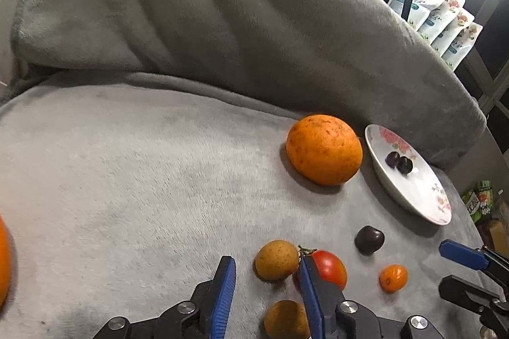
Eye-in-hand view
> Which way should the dark round plum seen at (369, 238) be pushed to move it toward the middle of the photo, right or left?
left
> A scanner reads this picture one horizontal line at a time, beginning with the top line. Which of the dark round plum or the large orange seen at (322, 147) does it reach first?
the large orange
> In a left-to-right scan of the image, is the dark round plum met after or before the midpoint?
after
> Someone facing the camera is told to glance toward the grey cushion seen at (121, 183). With 12 o'clock straight ahead, should they glance nearer 9 o'clock or 3 o'clock?
3 o'clock
> If each had a box made to fit it snugly and you swapped their boxes, which would not fit in its new box, the dark round plum or the large orange seen at (322, 147)?
the large orange
> Would the large orange seen at (322, 147) take up more room on the table than the dark round plum?
yes
